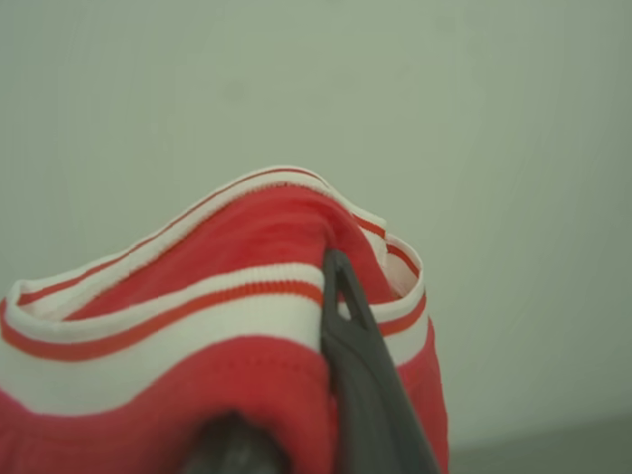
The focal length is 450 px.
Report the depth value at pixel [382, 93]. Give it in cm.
about 51.9cm
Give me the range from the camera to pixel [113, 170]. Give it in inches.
about 19.2in
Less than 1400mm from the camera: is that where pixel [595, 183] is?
yes
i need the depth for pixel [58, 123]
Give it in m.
about 0.466m
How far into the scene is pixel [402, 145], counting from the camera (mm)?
about 536mm
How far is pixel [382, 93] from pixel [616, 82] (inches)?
about 12.4in
